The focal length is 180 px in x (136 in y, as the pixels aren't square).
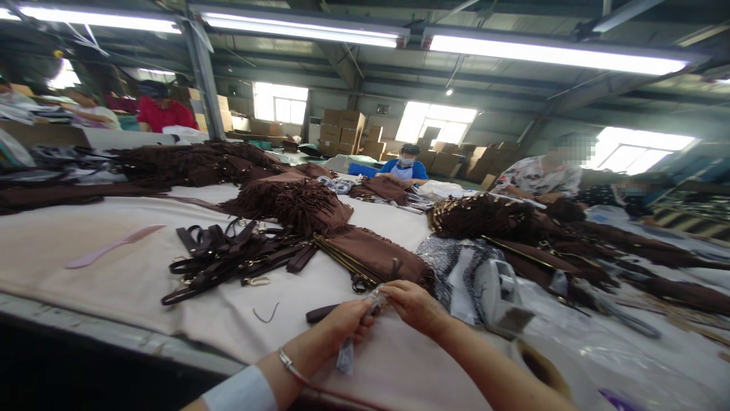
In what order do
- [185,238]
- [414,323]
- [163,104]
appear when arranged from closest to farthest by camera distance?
[414,323] < [185,238] < [163,104]

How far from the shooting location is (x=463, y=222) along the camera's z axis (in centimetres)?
78.6

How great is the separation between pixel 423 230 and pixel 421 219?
0.406ft

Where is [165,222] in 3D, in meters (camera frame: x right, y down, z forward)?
(-0.677, 0.075, 0.609)

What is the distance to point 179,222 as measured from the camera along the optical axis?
2.048 ft

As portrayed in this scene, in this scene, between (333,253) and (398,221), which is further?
(398,221)

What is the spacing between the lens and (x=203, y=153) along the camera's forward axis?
39.19 inches

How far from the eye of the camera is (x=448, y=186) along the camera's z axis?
1.453 metres

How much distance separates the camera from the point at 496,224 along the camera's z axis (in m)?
0.747

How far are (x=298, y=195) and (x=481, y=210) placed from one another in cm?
75.6

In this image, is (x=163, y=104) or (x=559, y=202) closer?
(x=559, y=202)

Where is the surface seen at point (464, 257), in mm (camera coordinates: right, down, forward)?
(347, 230, 595)

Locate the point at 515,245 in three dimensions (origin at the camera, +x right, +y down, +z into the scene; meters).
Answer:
(0.637, 0.215, 0.734)

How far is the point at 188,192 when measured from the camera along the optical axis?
33.39 inches

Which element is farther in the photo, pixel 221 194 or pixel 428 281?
pixel 221 194

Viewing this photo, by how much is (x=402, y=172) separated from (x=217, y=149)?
57.76 inches

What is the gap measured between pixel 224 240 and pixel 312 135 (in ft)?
26.434

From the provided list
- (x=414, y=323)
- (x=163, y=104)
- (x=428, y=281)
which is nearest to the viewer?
(x=414, y=323)

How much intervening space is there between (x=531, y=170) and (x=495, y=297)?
64.36 inches

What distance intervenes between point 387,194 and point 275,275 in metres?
0.869

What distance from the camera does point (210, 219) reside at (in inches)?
26.32

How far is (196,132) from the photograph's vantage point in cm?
158.8

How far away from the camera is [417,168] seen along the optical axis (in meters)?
1.797
